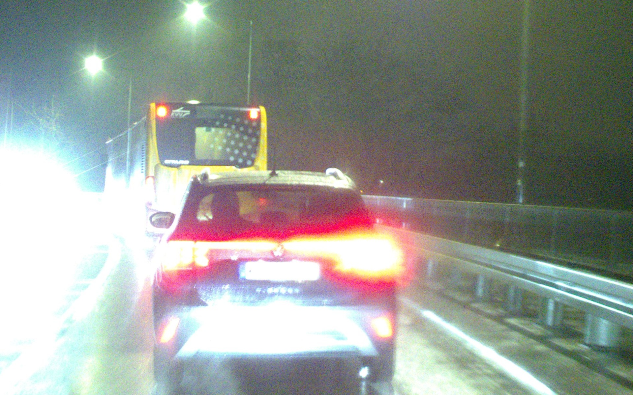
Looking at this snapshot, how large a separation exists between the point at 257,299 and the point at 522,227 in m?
14.5

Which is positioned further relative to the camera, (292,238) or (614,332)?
(614,332)

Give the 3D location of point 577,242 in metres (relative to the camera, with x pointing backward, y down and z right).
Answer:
(-18.19, 0.79, 4.24)

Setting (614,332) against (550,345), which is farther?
(550,345)

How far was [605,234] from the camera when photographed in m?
17.1

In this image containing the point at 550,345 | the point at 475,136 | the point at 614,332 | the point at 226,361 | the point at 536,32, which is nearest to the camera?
the point at 226,361

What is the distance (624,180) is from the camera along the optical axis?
5742 cm

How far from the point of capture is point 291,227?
7.04 m

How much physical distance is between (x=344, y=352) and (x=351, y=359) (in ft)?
0.21

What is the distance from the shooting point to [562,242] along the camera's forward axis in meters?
18.8

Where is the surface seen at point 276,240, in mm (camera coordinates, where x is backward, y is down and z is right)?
(-7059, 294, -238)

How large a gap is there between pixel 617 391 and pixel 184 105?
15.7 meters

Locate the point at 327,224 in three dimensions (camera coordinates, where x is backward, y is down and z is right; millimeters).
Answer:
(-7100, 194, 82)

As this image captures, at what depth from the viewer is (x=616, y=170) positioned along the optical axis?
57.9 m

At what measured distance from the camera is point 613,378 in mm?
8148

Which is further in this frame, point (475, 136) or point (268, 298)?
point (475, 136)

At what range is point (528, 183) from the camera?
21.4 metres

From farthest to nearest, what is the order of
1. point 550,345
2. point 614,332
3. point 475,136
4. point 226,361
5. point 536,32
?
point 475,136 → point 536,32 → point 550,345 → point 614,332 → point 226,361

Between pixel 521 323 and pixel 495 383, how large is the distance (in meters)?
3.10

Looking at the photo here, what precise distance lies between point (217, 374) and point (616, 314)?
2.99 metres

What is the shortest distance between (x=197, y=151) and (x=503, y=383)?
49.1ft

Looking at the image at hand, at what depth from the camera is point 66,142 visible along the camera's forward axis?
76.3 meters

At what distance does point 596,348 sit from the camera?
9.15 meters
